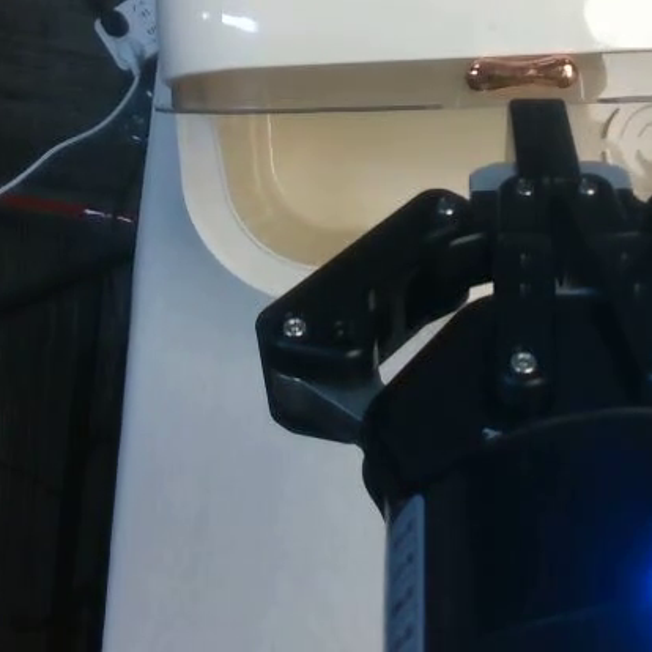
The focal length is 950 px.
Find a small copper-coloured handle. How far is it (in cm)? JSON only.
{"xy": [500, 73], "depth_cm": 37.2}
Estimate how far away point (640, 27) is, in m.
0.365
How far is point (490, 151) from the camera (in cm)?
64.7
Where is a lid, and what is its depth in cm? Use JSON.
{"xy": [304, 2], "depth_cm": 37.8}
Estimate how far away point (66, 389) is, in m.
1.559
